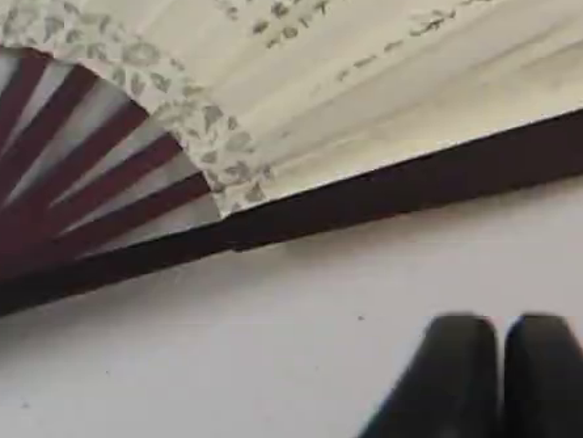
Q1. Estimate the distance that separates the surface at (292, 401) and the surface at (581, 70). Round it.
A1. 16 centimeters

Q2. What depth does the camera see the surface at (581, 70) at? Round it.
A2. 44 centimeters

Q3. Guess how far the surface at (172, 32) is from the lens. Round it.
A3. 44 centimeters

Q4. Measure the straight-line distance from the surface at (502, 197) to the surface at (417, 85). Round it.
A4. 5 centimeters

